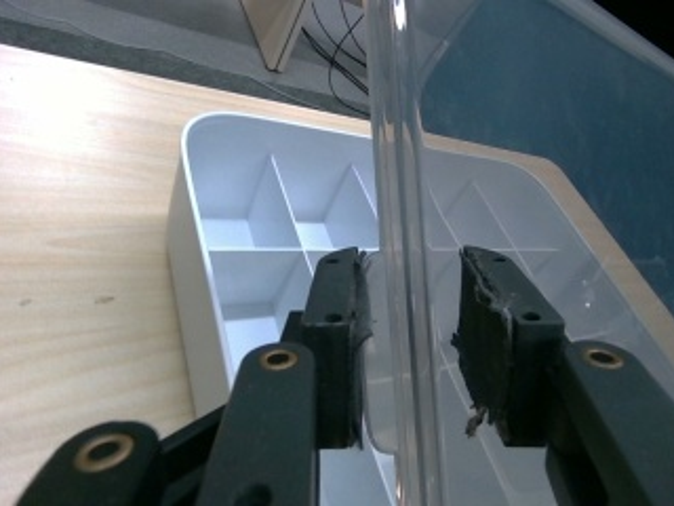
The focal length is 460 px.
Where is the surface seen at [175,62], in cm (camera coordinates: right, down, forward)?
(-50.6, -60.4, 148.9)

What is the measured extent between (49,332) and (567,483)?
9.22 inches

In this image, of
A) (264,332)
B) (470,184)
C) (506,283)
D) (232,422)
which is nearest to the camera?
(232,422)

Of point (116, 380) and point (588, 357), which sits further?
point (116, 380)

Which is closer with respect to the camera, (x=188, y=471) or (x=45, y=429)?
(x=188, y=471)

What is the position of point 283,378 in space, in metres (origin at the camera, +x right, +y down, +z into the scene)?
(-0.008, 0.018, 0.066)

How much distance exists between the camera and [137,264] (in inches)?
10.54

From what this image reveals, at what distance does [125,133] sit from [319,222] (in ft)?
0.473

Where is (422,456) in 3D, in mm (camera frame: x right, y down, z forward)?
(16, 39, 86)

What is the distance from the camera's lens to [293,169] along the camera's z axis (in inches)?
11.81

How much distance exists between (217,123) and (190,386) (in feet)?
0.457

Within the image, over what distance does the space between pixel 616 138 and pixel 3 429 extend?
301 millimetres

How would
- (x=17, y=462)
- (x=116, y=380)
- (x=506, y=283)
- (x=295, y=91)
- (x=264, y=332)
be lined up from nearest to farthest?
(x=506, y=283)
(x=17, y=462)
(x=116, y=380)
(x=264, y=332)
(x=295, y=91)

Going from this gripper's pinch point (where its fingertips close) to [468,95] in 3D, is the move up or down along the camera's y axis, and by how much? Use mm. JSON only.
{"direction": "up", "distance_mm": 66}

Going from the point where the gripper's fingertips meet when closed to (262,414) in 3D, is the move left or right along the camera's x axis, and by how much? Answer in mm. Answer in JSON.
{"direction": "left", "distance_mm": 29}

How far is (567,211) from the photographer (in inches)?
7.76

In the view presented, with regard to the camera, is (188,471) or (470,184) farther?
(470,184)

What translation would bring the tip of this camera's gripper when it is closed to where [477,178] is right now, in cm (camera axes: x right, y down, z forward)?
(3.5, -3.6, 6.0)

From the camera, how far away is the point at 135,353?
0.238 meters

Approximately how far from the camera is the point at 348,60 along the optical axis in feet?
6.567

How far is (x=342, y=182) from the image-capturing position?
0.323 m

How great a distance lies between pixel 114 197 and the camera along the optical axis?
0.942 ft

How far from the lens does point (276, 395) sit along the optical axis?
63 mm

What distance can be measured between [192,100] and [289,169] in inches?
5.18

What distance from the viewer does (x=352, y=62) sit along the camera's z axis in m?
2.008

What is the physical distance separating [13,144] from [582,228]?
1.024ft

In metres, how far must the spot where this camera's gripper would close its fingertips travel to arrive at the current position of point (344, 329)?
0.041
